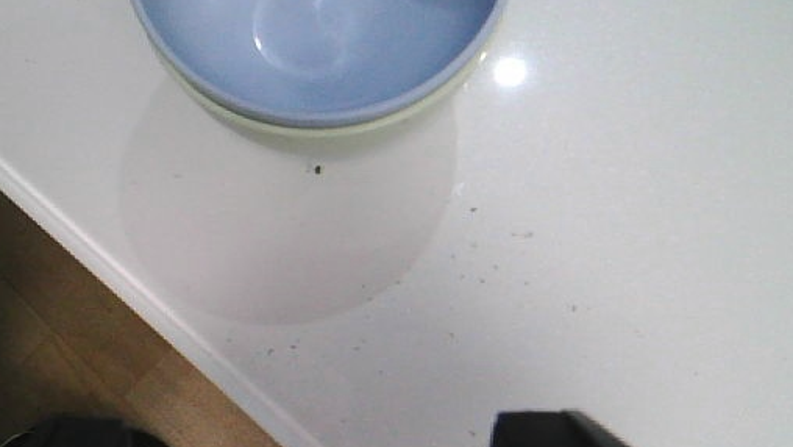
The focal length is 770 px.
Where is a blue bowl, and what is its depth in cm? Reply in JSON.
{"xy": [316, 17], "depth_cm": 33.2}
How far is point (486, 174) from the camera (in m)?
0.318
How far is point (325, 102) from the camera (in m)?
0.315
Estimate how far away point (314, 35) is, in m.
0.330
